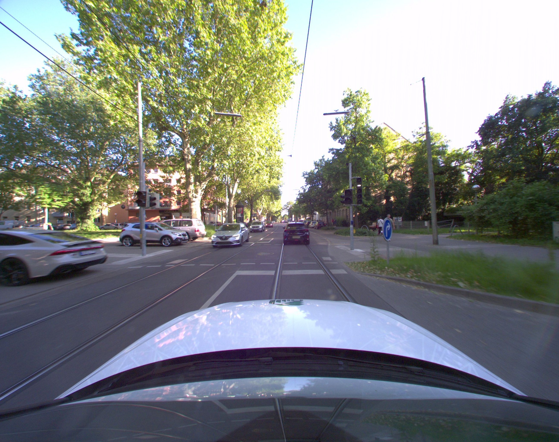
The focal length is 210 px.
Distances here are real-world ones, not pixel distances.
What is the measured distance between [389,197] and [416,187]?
14.2ft

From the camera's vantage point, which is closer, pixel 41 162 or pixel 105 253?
pixel 105 253

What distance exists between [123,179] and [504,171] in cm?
5423

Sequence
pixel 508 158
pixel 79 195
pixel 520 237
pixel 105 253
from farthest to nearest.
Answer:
pixel 79 195 → pixel 508 158 → pixel 520 237 → pixel 105 253

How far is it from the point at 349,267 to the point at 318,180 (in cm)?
2730

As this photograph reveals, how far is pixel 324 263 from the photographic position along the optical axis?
7.47 metres

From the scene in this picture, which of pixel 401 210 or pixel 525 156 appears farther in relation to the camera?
pixel 401 210

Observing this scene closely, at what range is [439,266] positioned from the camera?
5.24 m

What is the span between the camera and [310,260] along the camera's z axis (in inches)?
315

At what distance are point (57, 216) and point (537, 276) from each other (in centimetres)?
7738

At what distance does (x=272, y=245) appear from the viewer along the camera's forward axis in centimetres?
1272

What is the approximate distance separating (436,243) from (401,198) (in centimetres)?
1846

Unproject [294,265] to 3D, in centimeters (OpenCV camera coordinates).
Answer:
(36, 153, 707)

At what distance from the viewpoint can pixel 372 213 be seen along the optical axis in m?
31.5

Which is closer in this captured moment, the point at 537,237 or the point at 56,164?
the point at 537,237

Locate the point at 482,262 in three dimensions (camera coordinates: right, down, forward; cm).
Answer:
(446, 95, 469)

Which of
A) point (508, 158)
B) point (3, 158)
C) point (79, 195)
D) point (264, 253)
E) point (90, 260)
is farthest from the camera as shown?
point (79, 195)

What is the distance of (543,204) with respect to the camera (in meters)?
10.6

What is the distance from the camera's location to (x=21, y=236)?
18.5 feet

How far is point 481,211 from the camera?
13.0 m

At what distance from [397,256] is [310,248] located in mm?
4966

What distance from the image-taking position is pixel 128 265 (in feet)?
25.7

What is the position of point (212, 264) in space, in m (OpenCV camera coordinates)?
(-2.51, 1.58, 7.47)
